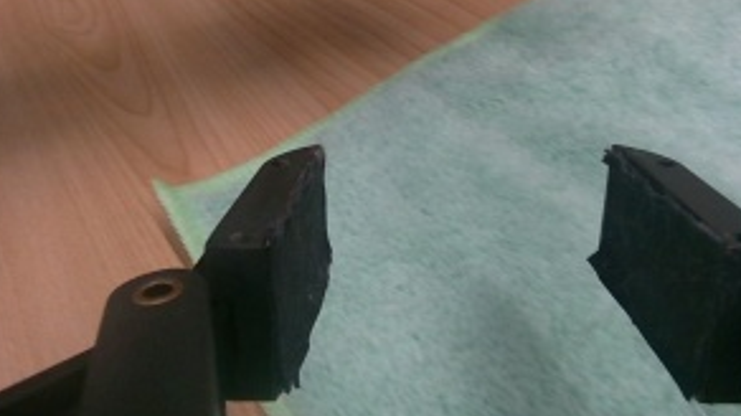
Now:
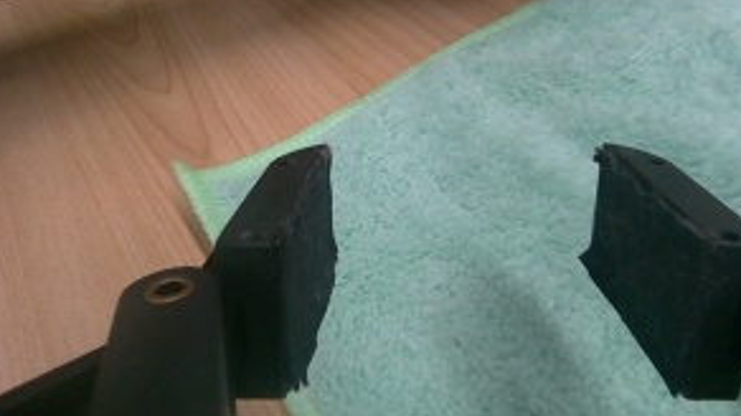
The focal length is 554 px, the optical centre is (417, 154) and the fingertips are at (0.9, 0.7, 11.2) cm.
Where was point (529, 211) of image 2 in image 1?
[484, 215]
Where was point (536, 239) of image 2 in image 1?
[490, 240]
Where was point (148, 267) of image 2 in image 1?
[133, 275]
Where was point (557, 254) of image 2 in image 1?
[508, 253]
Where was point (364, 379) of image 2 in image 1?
[330, 373]
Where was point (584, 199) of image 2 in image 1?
[535, 201]
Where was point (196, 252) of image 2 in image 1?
[175, 263]
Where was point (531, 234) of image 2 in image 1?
[486, 236]
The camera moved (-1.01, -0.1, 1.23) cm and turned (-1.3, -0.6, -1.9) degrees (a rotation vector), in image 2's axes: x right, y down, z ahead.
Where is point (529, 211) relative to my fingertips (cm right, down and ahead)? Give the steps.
In image 1: (484, 215)
Lens distortion: small
Without the rotation = (484, 215) rotated by (1.3, 0.6, 1.9) degrees = (488, 205)
Shift in x = 488 - 529 = -41 px
Pixels from centre = 488 - 417 = 71 px
Depth = (focal length × move right - pixels from centre × move ahead) / shift = (554 × (-1.01) - 71 × 1.23) / (-41) = (-559.54 - 87.33) / (-41) = -646.87 / (-41) = 15.8 cm
Right of the camera = (x - centre x) × depth / focal length = (529 - 417) × 15.8 / 554 = 3.2 cm
Down from the camera = (y - centre y) × depth / focal length = (211 - 154) × 15.8 / 554 = 1.6 cm
Offset = (right, down, depth) - fingertips = (3.2, 1.6, 15.8) - (0.9, 0.7, 11.2) = (2.3, 0.9, 4.6) cm
Between the fingers? no
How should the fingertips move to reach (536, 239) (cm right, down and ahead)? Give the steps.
In image 1: (490, 240)
Lens distortion: small
Without the rotation = (490, 240) rotated by (1.3, 0.6, 1.9) degrees = (493, 230)
Shift in x = 493 - 536 = -43 px
Pixels from centre = 493 - 417 = 76 px
Depth = (focal length × move right - pixels from centre × move ahead) / shift = (554 × (-1.01) - 76 × 1.23) / (-43) = (-559.54 - 93.48) / (-43) = -653.02 / (-43) = 15.2 cm
Right of the camera = (x - centre x) × depth / focal length = (536 - 417) × 15.2 / 554 = 3.3 cm
Down from the camera = (y - centre y) × depth / focal length = (239 - 154) × 15.2 / 554 = 2.3 cm
Offset = (right, down, depth) - fingertips = (3.3, 2.3, 15.2) - (0.9, 0.7, 11.2) = (2.4, 1.6, 4.0) cm
Between the fingers? no
